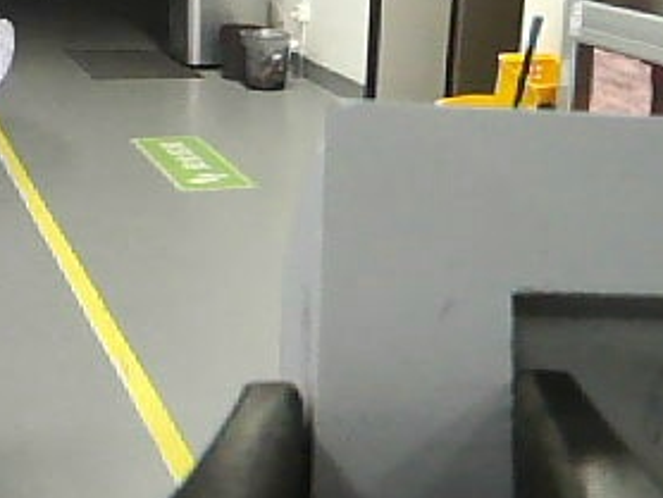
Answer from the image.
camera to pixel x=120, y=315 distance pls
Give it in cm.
About 297.8cm.
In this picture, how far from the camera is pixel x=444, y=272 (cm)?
About 12.1cm.
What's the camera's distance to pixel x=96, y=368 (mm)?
About 2706mm.
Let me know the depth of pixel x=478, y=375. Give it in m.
About 0.118m.
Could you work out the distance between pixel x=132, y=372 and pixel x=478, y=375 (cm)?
About 262.1cm.
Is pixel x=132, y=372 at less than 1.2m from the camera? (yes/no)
No.
